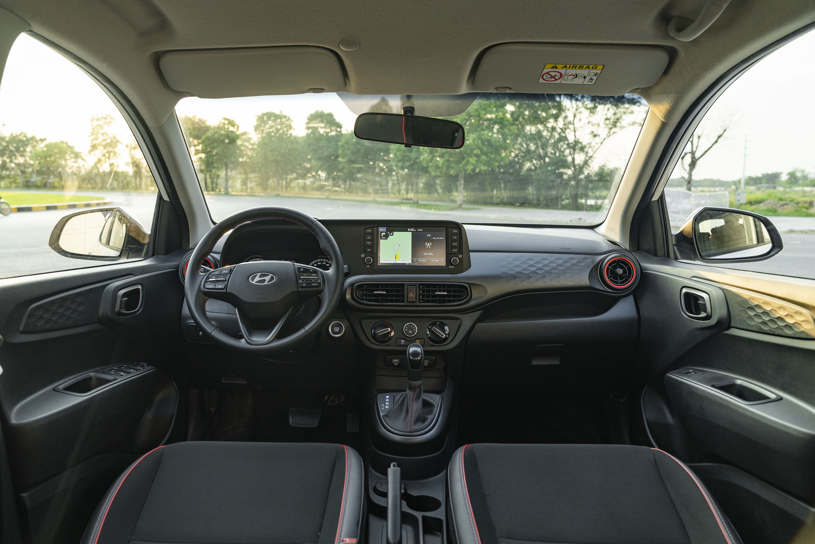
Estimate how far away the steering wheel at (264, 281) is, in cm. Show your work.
Edges: (184, 279), (344, 279)
Physical size ≈ 37.8 cm
Size in the image = 344 − 184 = 160 px
Focal length ≈ 570 px
Distance from the camera = focal length × physical size / size in the image = 570 × 37.8 / 160 = 134.7 cm
